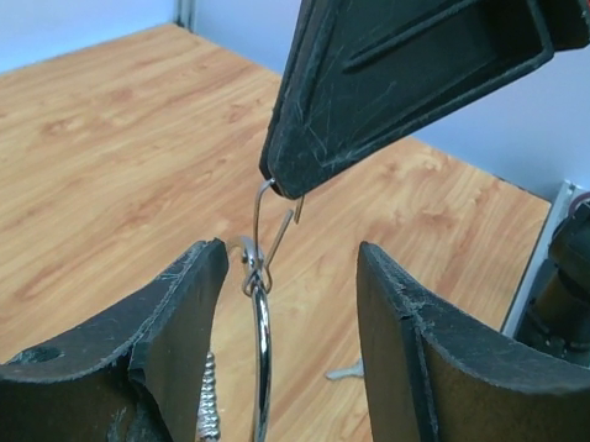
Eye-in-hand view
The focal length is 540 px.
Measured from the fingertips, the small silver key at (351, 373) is 34.0cm away.
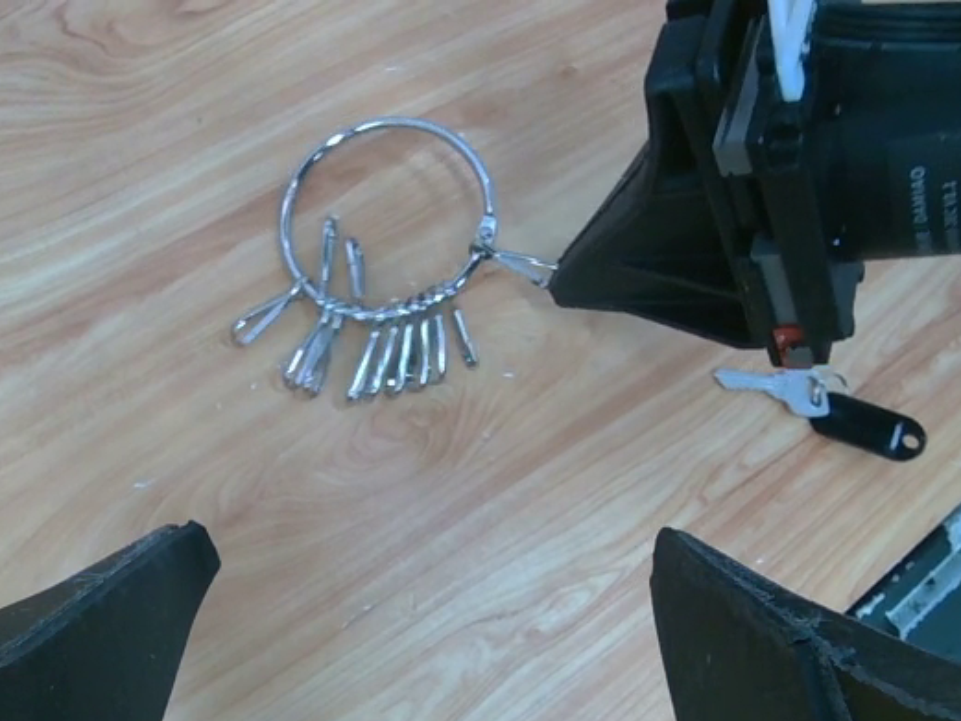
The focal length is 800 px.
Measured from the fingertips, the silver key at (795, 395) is 25.6cm away.
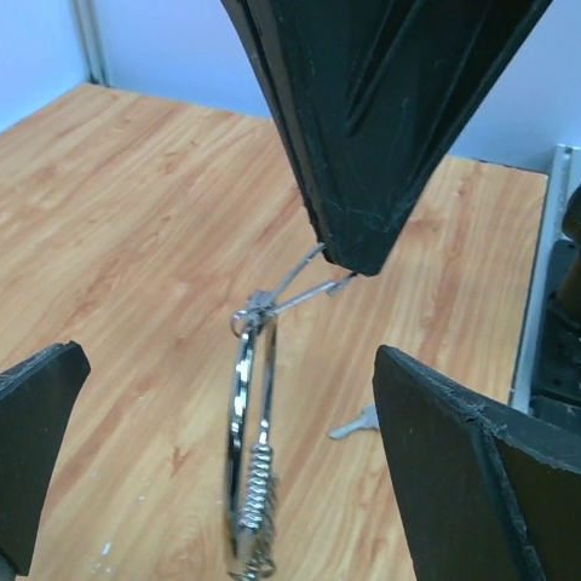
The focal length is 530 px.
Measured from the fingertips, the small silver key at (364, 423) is 27.1cm away.
